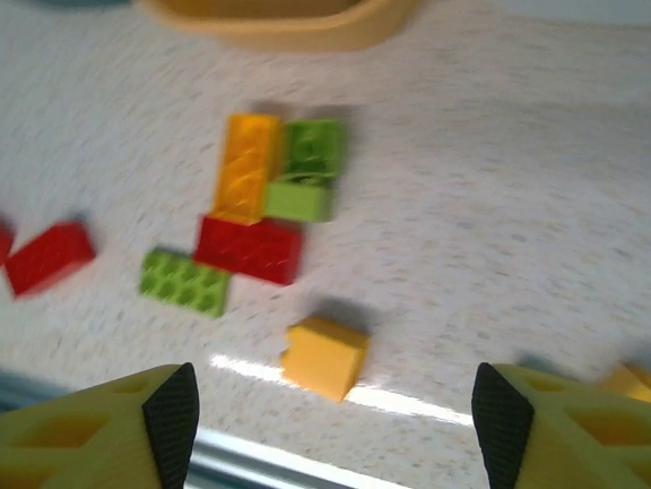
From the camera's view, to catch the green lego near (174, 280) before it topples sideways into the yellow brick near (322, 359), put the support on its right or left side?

right

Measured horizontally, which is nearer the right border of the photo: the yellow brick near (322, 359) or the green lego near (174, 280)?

the yellow brick

